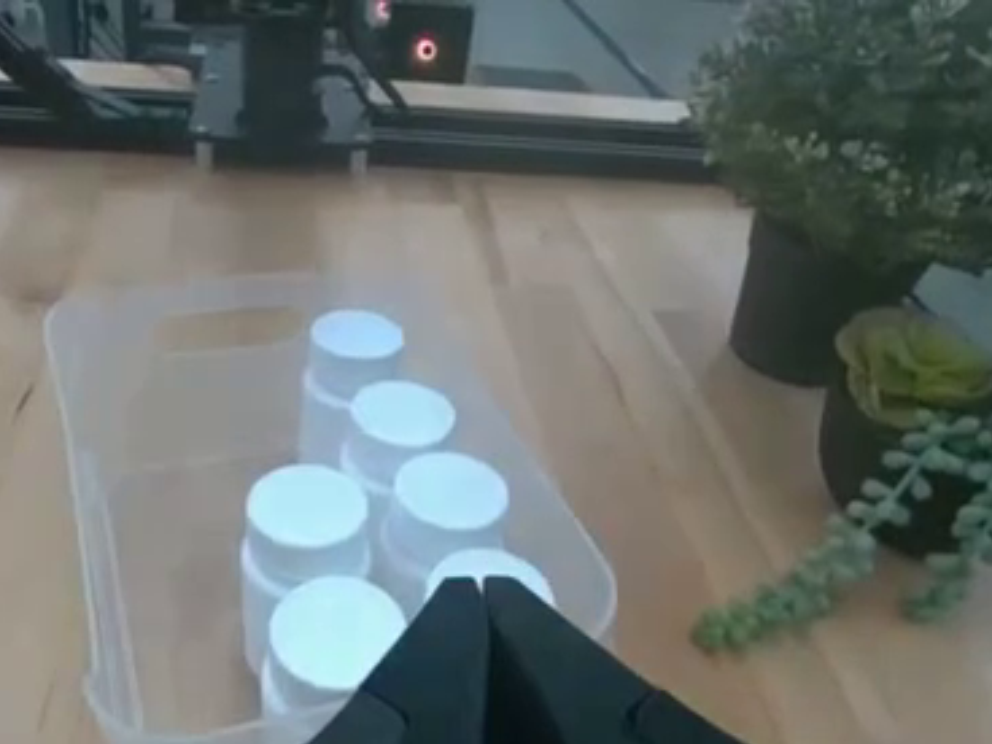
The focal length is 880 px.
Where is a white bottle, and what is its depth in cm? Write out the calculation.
Location: (308, 510)
Endpoints: (241, 570), (370, 565)
Size in pixels = √((370 - 241)² + (570 - 565)²) = 129 px
Physical size ≈ 3.9 cm
Depth = focal length · physical size / size in pixels = 880 · 3.9 / 129 = 26.6 cm
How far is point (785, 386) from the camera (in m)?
0.470
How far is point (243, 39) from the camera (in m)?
0.590
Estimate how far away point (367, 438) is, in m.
0.289
